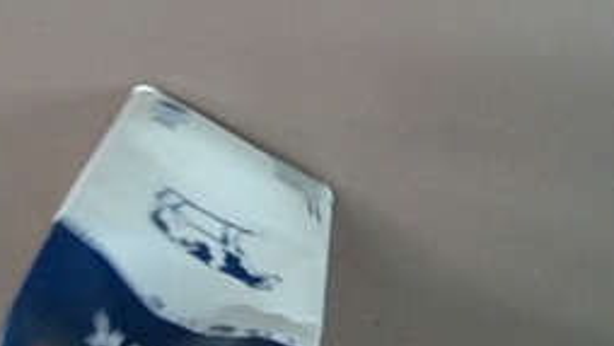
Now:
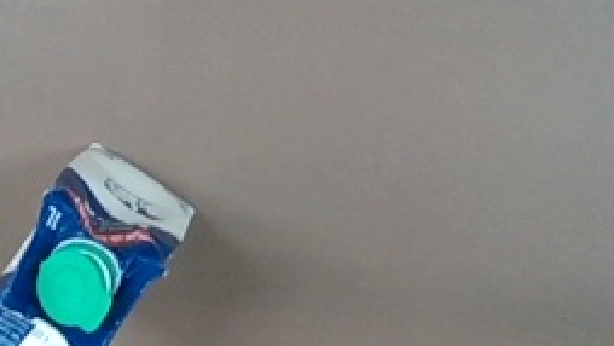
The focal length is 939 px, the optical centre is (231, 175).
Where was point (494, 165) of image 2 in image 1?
out of view
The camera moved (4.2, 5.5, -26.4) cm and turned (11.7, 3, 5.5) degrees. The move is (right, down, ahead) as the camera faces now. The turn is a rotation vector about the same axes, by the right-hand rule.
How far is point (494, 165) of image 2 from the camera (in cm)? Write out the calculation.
Match in image 1: out of view, so can't triangulate
Depth by eye ≈ 56.4 cm
